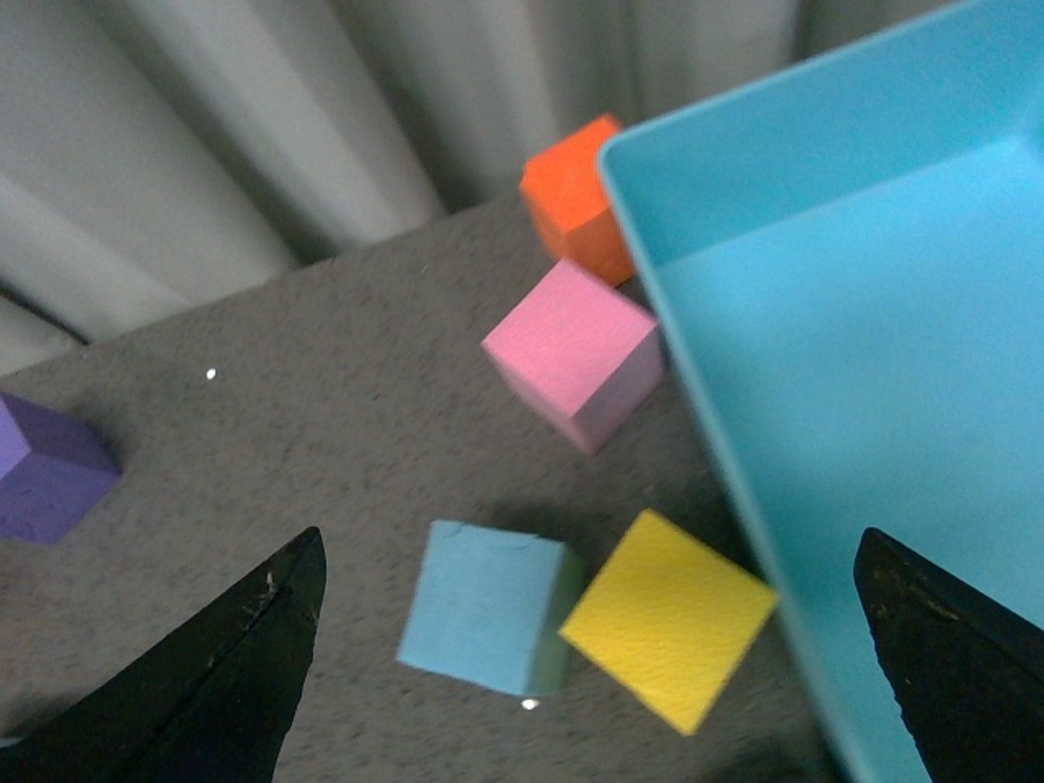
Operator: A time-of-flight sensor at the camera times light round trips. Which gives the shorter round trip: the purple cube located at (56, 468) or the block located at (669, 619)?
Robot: the block
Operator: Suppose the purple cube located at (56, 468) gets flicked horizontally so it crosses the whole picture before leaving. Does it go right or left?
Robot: right
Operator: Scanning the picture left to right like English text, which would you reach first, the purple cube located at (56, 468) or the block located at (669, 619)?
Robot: the purple cube
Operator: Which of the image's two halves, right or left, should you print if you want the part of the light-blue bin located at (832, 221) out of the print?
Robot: left
